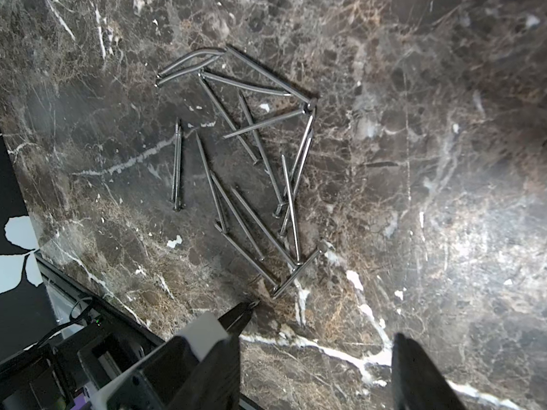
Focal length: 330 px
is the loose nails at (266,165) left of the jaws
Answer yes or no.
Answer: yes
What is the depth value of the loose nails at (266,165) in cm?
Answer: Its depth is about 21 centimeters.
